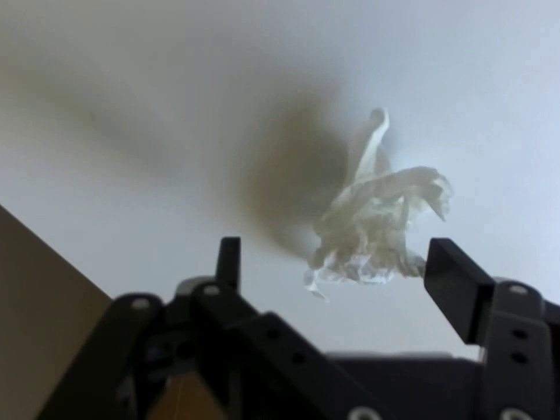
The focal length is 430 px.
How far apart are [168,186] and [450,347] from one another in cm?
19.5

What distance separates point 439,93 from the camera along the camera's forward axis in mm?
167

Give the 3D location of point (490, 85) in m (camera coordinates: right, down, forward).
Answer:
(0.079, -0.047, 0.167)

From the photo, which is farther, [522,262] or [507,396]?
[522,262]

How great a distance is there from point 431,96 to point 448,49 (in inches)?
0.70

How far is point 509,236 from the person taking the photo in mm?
215

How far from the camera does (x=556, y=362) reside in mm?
120

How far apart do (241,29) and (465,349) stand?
22.5 cm

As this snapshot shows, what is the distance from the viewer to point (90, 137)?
0.16 metres

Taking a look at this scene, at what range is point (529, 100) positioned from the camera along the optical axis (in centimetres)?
17.2

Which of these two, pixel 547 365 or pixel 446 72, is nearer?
pixel 547 365

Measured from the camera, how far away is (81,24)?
13.9 centimetres

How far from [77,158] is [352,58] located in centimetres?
11.3

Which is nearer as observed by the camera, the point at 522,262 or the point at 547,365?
the point at 547,365

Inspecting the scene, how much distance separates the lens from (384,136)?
17.6cm

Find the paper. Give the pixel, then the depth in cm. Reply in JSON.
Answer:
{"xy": [373, 227], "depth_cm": 17.5}

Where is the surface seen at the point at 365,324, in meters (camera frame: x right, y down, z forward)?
(0.048, 0.065, 0.245)

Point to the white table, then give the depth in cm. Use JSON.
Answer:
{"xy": [140, 128], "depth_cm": 16.3}

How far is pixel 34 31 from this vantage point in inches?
5.46
